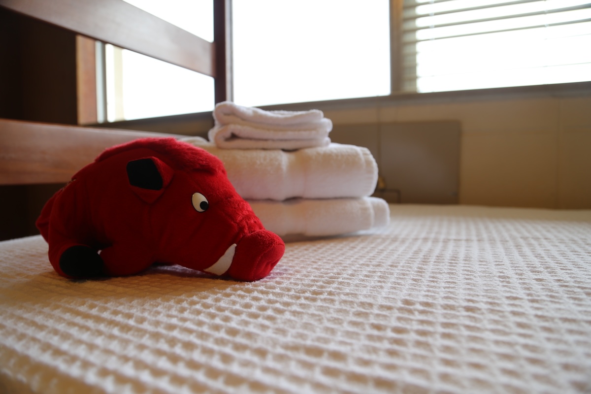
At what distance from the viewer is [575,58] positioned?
123 cm

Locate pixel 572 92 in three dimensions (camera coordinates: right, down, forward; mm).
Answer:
(910, -342, 1197)

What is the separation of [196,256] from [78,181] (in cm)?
21

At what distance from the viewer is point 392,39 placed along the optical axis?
1.45 m

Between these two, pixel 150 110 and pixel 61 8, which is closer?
pixel 61 8

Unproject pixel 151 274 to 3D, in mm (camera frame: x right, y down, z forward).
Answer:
(-195, 105, 494)

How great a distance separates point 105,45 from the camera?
2.08 meters

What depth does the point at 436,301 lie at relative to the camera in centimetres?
36

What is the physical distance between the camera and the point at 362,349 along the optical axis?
27 cm

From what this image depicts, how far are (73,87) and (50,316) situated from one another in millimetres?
2084

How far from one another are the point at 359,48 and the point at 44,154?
1.20 metres

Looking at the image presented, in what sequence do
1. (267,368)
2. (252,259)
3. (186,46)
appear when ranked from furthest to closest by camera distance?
(186,46)
(252,259)
(267,368)

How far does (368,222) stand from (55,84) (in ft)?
6.89

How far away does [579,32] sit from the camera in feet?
4.01

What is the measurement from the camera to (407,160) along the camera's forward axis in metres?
1.40

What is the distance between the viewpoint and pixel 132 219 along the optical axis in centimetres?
46

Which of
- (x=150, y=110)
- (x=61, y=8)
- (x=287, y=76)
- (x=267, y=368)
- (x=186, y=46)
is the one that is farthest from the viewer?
(x=150, y=110)

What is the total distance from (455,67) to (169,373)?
146 cm

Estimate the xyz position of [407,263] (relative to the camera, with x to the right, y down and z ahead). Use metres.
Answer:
(0.16, 0.10, 0.52)

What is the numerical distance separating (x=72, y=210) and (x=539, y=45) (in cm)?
149

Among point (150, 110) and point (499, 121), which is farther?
point (150, 110)

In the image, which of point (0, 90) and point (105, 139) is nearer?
point (105, 139)

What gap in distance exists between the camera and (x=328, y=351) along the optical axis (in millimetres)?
268
